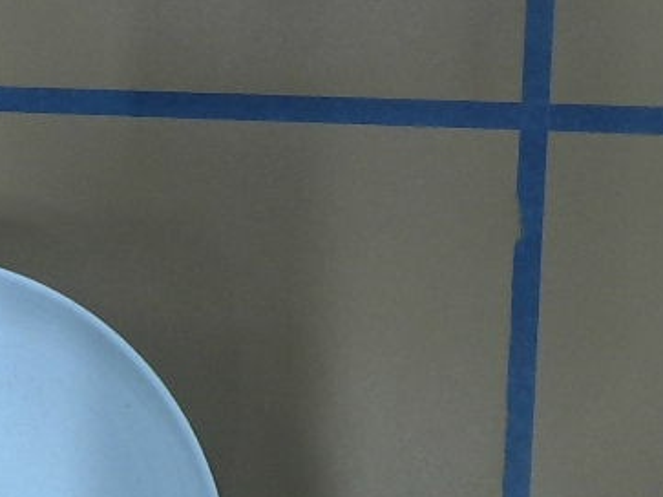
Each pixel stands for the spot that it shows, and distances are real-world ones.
Going straight from the spot at pixel [601, 293] to the spot at pixel [148, 183] covers 17.1 cm.
The distance from the spot at pixel [17, 353] to the spot at pixel [52, 375] is 1.6 cm.
Relative to the camera, the spot at pixel [335, 92] sits at a depth of 31.2 cm.
The spot at pixel [601, 293] is at a depth of 31.6 cm.
From the viewpoint of this photo, the spot at pixel [81, 337] is 30.0 cm away.
The spot at pixel [52, 375] sits 31.4 cm from the camera.
Straight-line distance, the spot at pixel [81, 337] to the spot at pixel [662, 50]: 23.2 cm.
